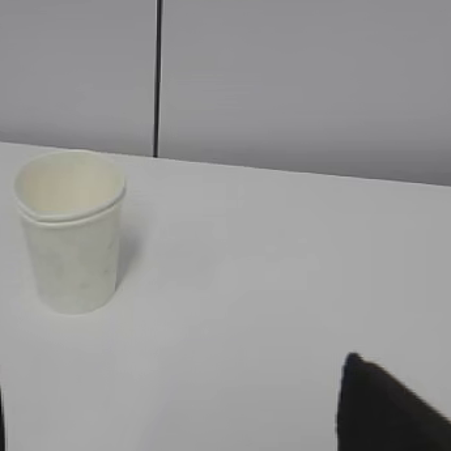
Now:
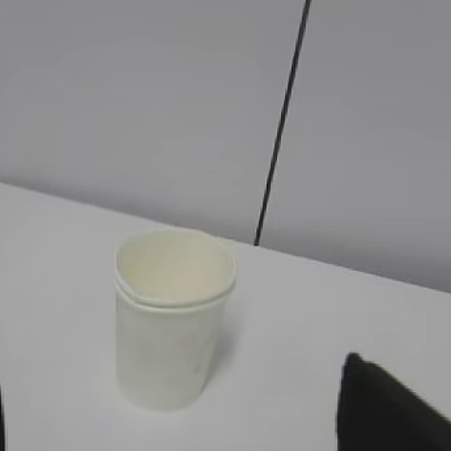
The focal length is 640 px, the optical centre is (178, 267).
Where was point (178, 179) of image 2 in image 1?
[71, 104]
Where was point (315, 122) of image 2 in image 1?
[187, 32]
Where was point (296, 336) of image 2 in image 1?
[194, 233]
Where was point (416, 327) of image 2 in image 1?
[299, 209]
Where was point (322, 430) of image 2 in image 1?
[220, 307]
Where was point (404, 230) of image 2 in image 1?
[283, 124]
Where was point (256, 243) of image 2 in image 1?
[155, 155]
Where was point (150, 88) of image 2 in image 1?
[27, 17]
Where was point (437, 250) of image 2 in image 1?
[313, 138]
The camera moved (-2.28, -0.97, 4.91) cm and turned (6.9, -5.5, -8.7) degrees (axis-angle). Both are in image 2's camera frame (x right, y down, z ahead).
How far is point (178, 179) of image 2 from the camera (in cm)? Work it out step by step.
Match in image 1: (71, 104)
Lens distortion: small
Corrected for the turn = (71, 104) rotated by (-6.9, 5.5, 8.7) degrees = (154, 176)
Shift in x = 154 - 178 = -24 px
Pixels from centre = 154 - 178 = -24 px
Depth = (focal length × move right - pixels from centre × move ahead) / shift = (640 × (-2.28) - (-24) × 4.91) / (-24) = (-1459.2 - (-117.84)) / (-24) = -1341.36 / (-24) = 55.9 cm
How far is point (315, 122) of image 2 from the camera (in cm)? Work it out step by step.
Match in image 1: (187, 32)
Lens distortion: small
Corrected for the turn = (187, 32) rotated by (-6.9, 5.5, 8.7) degrees = (276, 123)
Shift in x = 276 - 315 = -39 px
Pixels from centre = 276 - 178 = 98 px
Depth = (focal length × move right - pixels from centre × move ahead) / shift = (640 × (-2.28) - 98 × 4.91) / (-39) = (-1459.2 - 481.18) / (-39) = -1940.38 / (-39) = 49.8 cm
